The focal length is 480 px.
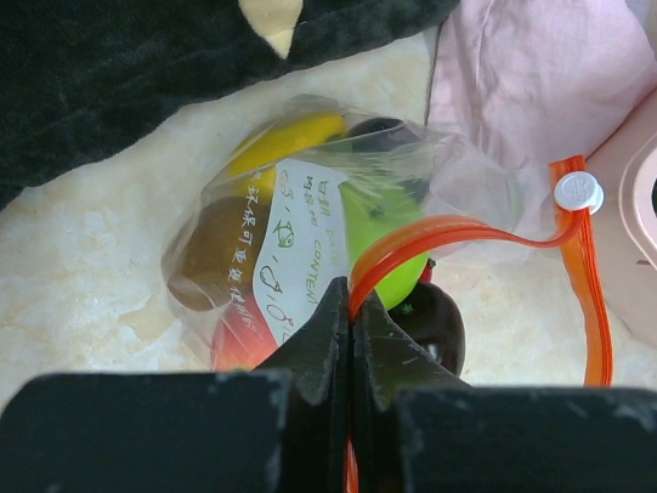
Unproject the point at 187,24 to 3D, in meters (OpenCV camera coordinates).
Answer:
(-0.073, -0.116, 0.246)

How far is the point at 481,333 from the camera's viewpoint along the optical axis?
382 millimetres

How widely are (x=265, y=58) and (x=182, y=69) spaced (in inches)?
1.94

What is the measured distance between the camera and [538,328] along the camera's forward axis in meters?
0.388

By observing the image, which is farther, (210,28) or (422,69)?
(422,69)

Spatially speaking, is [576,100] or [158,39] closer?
[158,39]

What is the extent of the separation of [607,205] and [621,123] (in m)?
0.115

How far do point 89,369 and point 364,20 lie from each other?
1.010ft

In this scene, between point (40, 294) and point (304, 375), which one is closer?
point (304, 375)

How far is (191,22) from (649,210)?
10.17 inches

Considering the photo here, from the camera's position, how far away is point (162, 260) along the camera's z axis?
1.143ft

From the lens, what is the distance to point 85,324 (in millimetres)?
346

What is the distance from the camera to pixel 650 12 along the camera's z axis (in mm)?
389

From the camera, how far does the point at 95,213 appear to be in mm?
343

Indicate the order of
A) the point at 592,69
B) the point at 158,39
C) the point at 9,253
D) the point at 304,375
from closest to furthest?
the point at 304,375
the point at 158,39
the point at 592,69
the point at 9,253

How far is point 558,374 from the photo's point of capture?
39.2 cm

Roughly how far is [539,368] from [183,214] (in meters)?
0.311

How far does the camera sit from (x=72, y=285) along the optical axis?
0.344 meters

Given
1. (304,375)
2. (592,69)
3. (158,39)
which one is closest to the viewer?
(304,375)

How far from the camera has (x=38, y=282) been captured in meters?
0.341

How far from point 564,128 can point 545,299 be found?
142mm

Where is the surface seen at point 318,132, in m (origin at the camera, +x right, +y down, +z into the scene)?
(-0.006, -0.073, 0.305)

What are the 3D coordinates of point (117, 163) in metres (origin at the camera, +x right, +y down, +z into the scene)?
(-0.151, -0.060, 0.343)
